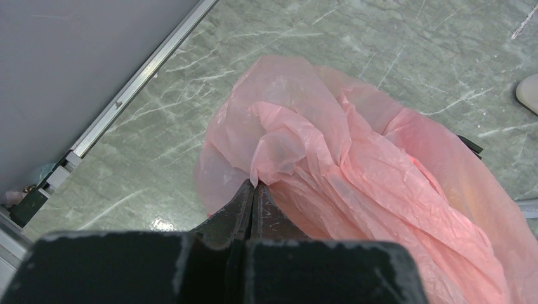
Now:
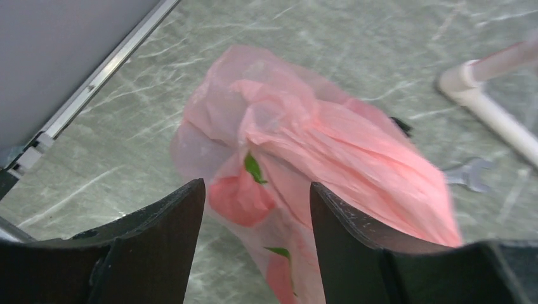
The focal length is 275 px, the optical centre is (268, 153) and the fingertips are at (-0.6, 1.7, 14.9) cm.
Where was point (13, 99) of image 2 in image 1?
[42, 118]
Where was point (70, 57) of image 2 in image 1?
[98, 73]
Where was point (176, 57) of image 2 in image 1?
[205, 70]
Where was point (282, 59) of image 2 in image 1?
[321, 70]
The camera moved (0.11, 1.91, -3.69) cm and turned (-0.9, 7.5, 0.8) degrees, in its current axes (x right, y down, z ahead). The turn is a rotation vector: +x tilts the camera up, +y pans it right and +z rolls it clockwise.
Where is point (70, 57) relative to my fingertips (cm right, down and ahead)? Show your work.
Match in image 1: (98, 73)
Lens distortion: small
Corrected for the turn = (98, 73) rotated by (0.9, -7.5, -0.8) degrees = (41, 63)
Shift in x = 41 - 70 = -29 px
Pixels from centre = 41 - 268 = -227 px
Depth = (focal length * move right - pixels from centre * move ahead) / shift = (275 * 0.11 - (-227) * (-3.69)) / (-29) = (30.25 - 837.63) / (-29) = -807.38 / (-29) = 27.8 cm
Right of the camera: about -20.3 cm
Down from the camera: about -10.0 cm
From the fingertips = (right, down, depth) - fingertips = (-20.3, -10.0, 27.8) - (-0.6, 1.7, 14.9) = (-19.7, -11.7, 12.9) cm
Would closing now pinch that exact spot? no
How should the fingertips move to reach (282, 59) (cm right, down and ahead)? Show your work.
Match in image 1: (321, 70)
Lens distortion: small
Corrected for the turn = (321, 70) rotated by (0.9, -7.5, -0.8) degrees = (283, 66)
Shift in y = 66 - 59 = 7 px, too small to triangulate
Estimated depth: about 32.9 cm
Right of the camera: about 1.7 cm
Down from the camera: about -11.4 cm
From the fingertips = (right, down, depth) - fingertips = (1.7, -11.4, 32.9) - (-0.6, 1.7, 14.9) = (2.3, -13.1, 18.0) cm
Would closing now pinch that exact spot? no
